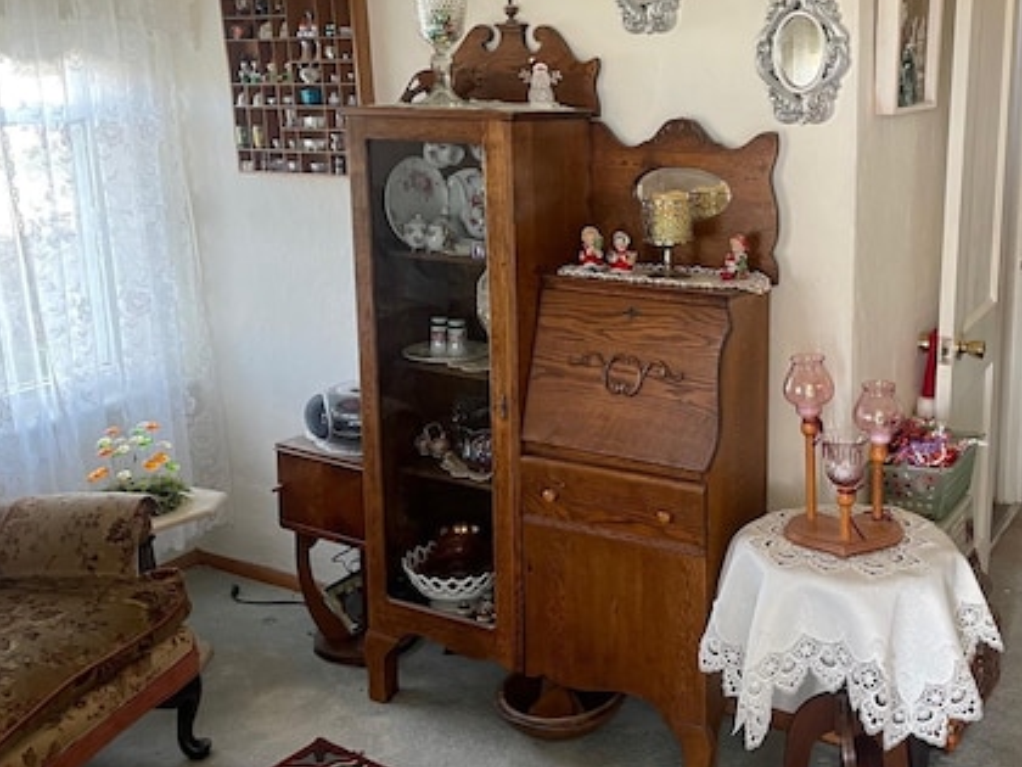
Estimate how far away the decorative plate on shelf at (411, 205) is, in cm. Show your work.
Edge pixels: (412, 155), (412, 245)
Physical size: about 21.2 cm
Apparent size = 245 - 155 = 90 px
Focal length: about 1220 px
Depth = focal length * physical size / apparent size = 1220 * 21.2 / 90 = 287.4 cm
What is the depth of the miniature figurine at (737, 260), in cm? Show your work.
Edge pixels: (734, 235), (736, 280)
Physical size: about 9.8 cm
Apparent size = sqrt((736 - 734)^2 + (280 - 235)^2) = 45 px
Depth = focal length * physical size / apparent size = 1220 * 9.8 / 45 = 265.7 cm
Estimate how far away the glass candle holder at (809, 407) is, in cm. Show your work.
Edge pixels: (790, 360), (818, 514)
Physical size: about 32.4 cm
Apparent size = sqrt((818 - 790)^2 + (514 - 360)^2) = 157 px
Depth = focal length * physical size / apparent size = 1220 * 32.4 / 157 = 251.8 cm
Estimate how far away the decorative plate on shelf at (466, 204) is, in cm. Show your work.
Edge pixels: (470, 168), (471, 239)
Physical size: about 16.8 cm
Apparent size = sqrt((471 - 470)^2 + (239 - 168)^2) = 71 px
Depth = focal length * physical size / apparent size = 1220 * 16.8 / 71 = 288.7 cm
